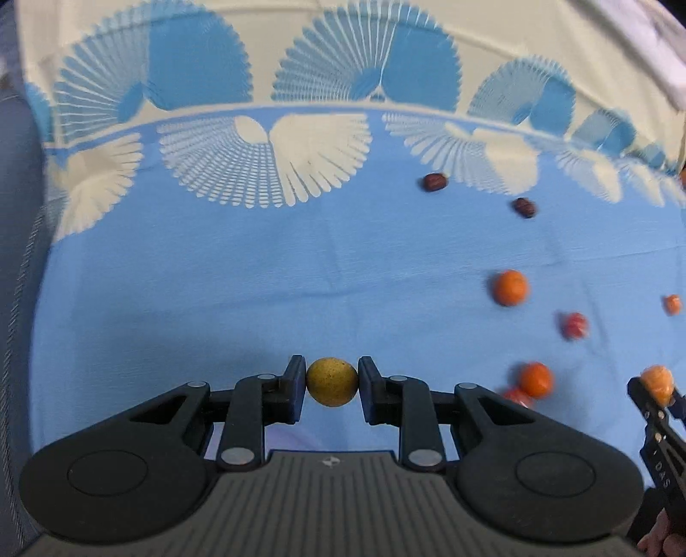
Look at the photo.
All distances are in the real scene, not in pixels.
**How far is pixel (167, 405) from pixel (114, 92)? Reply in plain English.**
The actual distance between pixel (167, 405) and pixel (114, 92) is close to 15.3 inches.

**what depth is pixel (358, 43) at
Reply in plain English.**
The distance between the lens and pixel (358, 43) is 12.3 inches.

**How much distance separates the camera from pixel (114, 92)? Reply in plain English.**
Seen from the camera, pixel (114, 92) lies at a depth of 10.3 inches.

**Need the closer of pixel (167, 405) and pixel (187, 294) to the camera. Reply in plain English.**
Of pixel (167, 405) and pixel (187, 294), the lower depth value goes to pixel (167, 405).

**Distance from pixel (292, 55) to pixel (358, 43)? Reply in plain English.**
Measured in 3D, the distance from pixel (358, 43) to pixel (292, 55) is 3.3 inches.

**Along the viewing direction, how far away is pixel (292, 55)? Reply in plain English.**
The depth of pixel (292, 55) is 12.2 inches.

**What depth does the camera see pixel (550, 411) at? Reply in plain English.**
From the viewpoint of this photo, pixel (550, 411) is 9.8 inches away.

